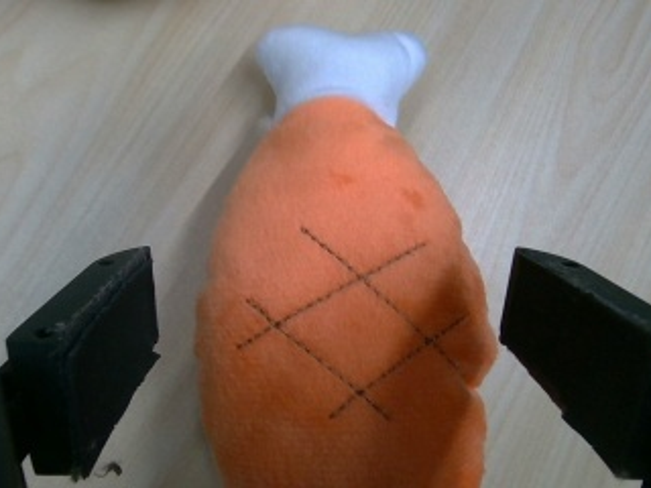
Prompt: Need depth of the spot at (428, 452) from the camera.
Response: about 9.9 centimetres

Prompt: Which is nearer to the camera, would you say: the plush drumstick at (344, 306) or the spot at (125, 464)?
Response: the plush drumstick at (344, 306)

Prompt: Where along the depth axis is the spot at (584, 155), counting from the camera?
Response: about 18.0 centimetres

